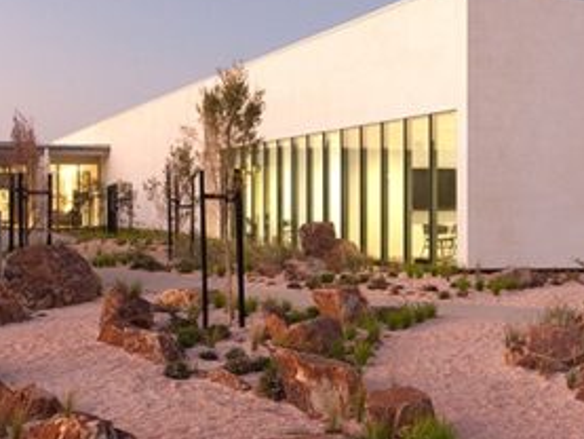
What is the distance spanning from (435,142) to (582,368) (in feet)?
37.3

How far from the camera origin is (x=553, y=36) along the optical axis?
61.5ft

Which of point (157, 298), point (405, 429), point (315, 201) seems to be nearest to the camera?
point (405, 429)

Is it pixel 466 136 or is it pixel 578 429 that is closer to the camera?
pixel 578 429

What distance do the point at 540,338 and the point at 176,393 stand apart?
3.31 m

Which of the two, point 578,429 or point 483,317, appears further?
point 483,317

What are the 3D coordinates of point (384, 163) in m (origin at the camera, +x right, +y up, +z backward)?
(1.90, 1.14, -21.33)

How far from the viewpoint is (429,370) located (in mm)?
9379

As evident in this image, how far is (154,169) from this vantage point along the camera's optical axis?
40.0 m

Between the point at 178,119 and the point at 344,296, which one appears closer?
the point at 344,296

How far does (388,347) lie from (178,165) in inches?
752

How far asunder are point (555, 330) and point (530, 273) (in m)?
7.86

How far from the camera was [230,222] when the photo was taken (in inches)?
577

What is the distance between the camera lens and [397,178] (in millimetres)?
20761

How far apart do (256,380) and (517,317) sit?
13.7ft

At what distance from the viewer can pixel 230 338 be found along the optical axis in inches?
445

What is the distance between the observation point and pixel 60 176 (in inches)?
2078

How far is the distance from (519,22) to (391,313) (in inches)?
332

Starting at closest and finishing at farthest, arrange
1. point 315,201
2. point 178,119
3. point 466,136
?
point 466,136 < point 315,201 < point 178,119

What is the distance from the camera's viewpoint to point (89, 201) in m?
44.5

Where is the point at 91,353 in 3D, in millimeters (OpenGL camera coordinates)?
(-2008, -1347, -10560)

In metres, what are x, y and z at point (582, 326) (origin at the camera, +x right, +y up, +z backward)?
(2.99, -1.09, -10.57)

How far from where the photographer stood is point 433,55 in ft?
63.2
